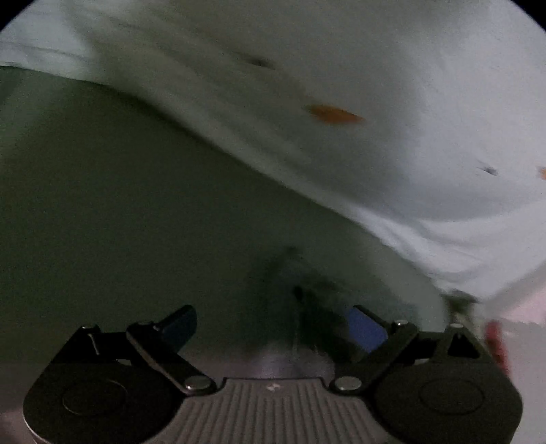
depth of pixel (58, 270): 15.0 cm
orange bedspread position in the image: Not in view
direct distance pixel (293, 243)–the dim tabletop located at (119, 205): 21.7 cm
